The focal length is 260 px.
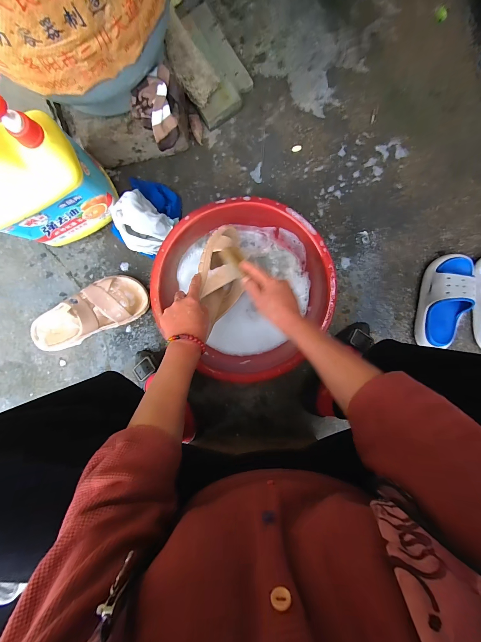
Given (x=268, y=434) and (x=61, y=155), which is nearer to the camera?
(x=61, y=155)

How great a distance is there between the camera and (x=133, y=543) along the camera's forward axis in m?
0.220

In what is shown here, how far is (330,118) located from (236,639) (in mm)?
818

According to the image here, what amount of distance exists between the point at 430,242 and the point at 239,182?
1.545ft

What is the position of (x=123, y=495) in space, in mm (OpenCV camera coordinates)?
(-117, 174, 259)

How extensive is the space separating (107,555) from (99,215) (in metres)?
0.570

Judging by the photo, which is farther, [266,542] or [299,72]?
[299,72]

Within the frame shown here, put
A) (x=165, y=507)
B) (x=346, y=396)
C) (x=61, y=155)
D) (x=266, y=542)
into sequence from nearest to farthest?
(x=266, y=542), (x=165, y=507), (x=346, y=396), (x=61, y=155)

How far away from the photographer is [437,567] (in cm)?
14.0

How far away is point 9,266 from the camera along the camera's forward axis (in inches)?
24.91

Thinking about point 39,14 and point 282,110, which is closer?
point 39,14

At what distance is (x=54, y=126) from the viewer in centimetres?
40.0

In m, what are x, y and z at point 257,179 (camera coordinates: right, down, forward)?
(0.040, -0.335, 0.617)

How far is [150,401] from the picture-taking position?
0.343 metres

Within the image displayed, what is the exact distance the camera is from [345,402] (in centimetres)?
32.4

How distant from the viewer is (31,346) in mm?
651

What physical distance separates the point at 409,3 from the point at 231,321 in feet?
2.611

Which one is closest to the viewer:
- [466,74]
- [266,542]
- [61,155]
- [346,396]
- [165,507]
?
[266,542]

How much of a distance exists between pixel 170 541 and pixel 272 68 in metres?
0.843

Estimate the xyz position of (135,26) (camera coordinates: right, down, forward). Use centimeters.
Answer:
(-13.9, -38.8, 34.3)

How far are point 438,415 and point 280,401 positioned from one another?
1.342ft

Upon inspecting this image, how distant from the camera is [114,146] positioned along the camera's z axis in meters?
0.527

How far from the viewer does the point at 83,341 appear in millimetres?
654
